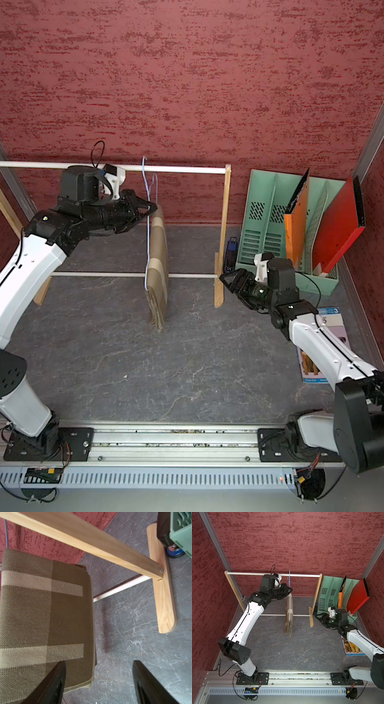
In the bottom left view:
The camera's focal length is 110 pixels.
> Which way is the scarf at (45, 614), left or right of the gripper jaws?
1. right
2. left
2. left
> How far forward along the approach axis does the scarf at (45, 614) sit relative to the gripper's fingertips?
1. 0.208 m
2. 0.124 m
2. 0.124 m
